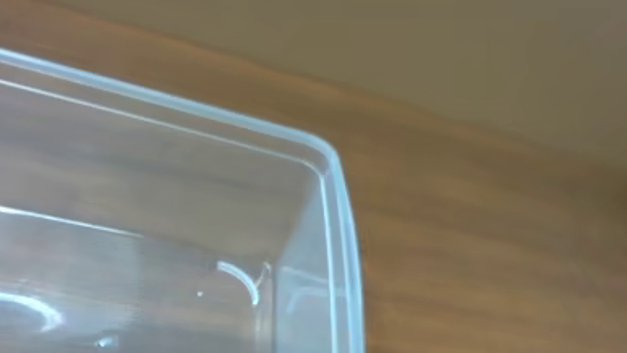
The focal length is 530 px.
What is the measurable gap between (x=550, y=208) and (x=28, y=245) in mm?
486

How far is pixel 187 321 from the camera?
29.9 cm

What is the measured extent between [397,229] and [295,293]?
16.3cm

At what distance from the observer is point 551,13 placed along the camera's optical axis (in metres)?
0.593

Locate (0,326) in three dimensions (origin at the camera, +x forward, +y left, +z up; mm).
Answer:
(264, 153, -74)

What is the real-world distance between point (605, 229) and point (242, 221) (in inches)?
16.75

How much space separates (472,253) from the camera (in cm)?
44.1

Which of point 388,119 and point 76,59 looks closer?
point 76,59

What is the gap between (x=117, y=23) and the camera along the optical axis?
22.80 inches

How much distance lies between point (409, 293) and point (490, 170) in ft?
0.856

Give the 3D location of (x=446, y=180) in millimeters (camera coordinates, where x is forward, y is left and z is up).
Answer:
(528, -136, -4)

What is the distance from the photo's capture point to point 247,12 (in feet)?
1.914

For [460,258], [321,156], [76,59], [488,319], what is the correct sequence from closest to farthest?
[321,156], [488,319], [460,258], [76,59]

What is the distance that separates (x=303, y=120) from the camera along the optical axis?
534 mm

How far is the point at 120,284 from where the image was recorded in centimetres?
30.6

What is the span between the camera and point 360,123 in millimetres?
571

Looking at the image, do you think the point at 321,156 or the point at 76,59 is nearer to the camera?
the point at 321,156

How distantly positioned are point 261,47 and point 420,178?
0.238 metres

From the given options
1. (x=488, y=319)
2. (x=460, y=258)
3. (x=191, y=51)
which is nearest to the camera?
(x=488, y=319)

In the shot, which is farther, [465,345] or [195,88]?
[195,88]

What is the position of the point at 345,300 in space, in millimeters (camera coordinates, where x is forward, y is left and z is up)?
(228, -14, -54)

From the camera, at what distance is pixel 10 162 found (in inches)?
14.14

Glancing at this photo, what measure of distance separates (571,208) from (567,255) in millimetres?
103
